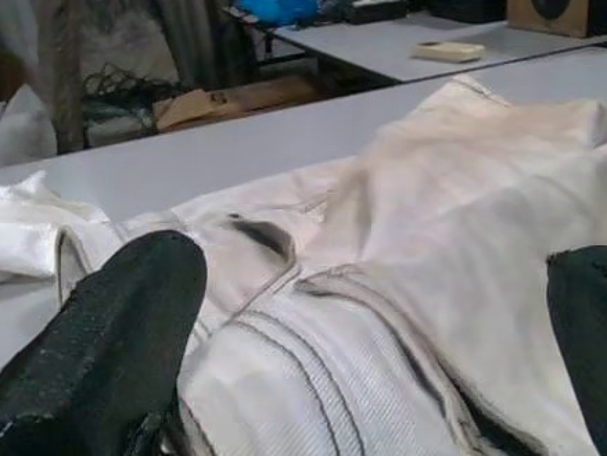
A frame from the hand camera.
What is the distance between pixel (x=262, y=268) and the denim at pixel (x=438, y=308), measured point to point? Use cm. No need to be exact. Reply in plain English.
The distance separating pixel (x=262, y=268) and the denim at pixel (x=438, y=308) is roughly 16 cm.

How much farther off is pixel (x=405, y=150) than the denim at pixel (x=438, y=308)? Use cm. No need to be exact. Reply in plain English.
Behind the denim at pixel (x=438, y=308), at a greater camera distance, sits pixel (x=405, y=150), by 19 cm.

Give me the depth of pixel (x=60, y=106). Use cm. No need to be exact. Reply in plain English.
The camera depth at pixel (x=60, y=106) is 125 cm.

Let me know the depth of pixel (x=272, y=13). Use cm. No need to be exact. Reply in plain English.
The depth of pixel (x=272, y=13) is 140 cm.

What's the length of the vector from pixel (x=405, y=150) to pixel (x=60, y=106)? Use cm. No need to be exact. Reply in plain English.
Measured in 3D, the distance from pixel (x=405, y=150) to pixel (x=60, y=106) is 107 cm.

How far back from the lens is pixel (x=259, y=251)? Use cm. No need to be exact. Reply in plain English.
Seen from the camera, pixel (x=259, y=251) lies at a depth of 36 cm.

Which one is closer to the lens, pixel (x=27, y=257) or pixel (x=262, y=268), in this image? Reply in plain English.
Comparing pixel (x=27, y=257) and pixel (x=262, y=268), the smaller distance from the camera belongs to pixel (x=262, y=268).

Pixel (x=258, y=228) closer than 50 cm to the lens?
yes

